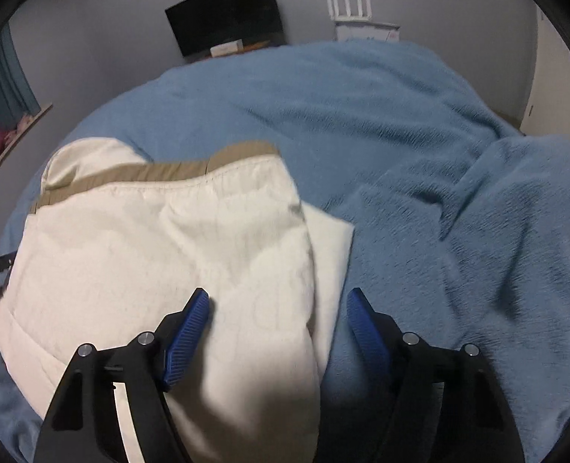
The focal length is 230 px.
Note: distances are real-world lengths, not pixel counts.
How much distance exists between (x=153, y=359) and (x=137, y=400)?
0.92 inches

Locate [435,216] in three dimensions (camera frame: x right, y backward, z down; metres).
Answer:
(0.106, -0.137, -0.011)

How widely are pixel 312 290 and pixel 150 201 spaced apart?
0.134m

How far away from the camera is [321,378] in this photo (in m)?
0.099

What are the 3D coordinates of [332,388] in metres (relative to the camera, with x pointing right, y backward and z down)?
(0.025, -0.096, 0.080)

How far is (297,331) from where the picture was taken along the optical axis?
9.6 cm

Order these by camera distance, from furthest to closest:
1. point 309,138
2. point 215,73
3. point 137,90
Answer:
point 137,90 > point 215,73 > point 309,138

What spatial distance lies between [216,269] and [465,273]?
154mm

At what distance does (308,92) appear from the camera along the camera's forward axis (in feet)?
0.938

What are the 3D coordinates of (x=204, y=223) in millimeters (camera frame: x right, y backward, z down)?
(-50, -136, -5)

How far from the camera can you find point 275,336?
0.310ft

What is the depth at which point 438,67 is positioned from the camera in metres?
0.263

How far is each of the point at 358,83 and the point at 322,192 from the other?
22.3 cm

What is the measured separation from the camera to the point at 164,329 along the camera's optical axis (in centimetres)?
7.5

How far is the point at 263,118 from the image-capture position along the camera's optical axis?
0.273m

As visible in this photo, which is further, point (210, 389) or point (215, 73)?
point (215, 73)

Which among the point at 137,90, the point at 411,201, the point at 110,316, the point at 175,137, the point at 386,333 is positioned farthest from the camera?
the point at 137,90

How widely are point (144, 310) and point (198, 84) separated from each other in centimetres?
51.9

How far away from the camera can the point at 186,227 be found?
0.457ft

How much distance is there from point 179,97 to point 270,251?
47.4 centimetres

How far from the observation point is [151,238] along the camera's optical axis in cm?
13.5

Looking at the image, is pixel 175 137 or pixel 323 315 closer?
pixel 323 315
